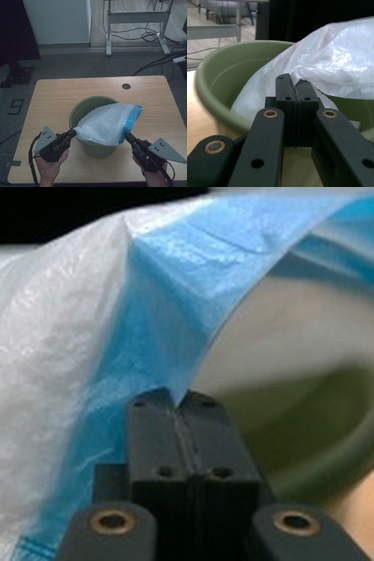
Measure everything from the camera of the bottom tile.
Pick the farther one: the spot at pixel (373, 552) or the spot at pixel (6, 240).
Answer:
spot at pixel (6, 240)
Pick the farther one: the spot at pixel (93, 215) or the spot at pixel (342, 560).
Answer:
spot at pixel (93, 215)
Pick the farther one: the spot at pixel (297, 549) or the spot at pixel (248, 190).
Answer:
spot at pixel (248, 190)
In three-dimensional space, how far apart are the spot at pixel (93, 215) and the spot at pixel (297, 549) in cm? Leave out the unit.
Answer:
161.8
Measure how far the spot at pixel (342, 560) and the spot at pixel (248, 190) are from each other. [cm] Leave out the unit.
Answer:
199.5
